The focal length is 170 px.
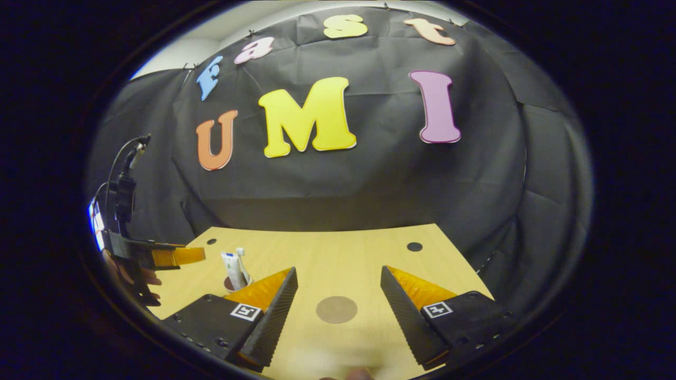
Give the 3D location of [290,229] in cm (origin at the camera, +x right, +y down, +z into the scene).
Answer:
(-21.6, 20.3, 72.6)

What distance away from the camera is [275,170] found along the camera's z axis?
0.652m

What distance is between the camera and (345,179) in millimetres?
627

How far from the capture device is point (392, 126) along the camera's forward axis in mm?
551

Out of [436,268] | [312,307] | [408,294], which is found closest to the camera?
[408,294]

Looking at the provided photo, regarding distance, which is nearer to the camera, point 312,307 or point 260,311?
point 260,311

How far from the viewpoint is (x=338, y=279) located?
42.4 centimetres

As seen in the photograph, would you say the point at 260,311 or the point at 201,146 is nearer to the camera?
the point at 260,311

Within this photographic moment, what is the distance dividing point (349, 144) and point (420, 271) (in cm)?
53.0

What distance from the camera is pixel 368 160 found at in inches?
23.54

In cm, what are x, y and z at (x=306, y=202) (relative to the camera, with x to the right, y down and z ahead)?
(-12.6, 5.8, 67.3)

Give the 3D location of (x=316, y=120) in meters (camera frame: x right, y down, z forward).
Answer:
(-0.080, -0.293, 0.575)

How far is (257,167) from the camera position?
0.659 metres

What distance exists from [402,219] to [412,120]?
0.447 metres

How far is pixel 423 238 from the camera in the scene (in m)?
0.576

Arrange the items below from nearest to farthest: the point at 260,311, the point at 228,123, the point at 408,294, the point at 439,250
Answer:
the point at 260,311 < the point at 408,294 < the point at 439,250 < the point at 228,123

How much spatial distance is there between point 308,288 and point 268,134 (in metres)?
0.638

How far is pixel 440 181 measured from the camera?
0.591m

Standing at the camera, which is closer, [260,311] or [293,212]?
[260,311]

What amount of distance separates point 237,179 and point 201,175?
283mm

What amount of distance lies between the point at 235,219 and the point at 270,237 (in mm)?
249

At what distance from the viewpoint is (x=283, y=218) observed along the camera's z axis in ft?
2.328

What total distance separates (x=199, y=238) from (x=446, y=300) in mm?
1018
